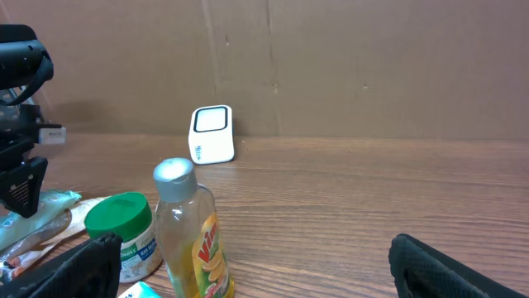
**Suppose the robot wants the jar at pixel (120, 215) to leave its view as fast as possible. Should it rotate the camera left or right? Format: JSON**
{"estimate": "right"}

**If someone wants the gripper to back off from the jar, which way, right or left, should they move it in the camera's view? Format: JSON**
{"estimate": "right"}

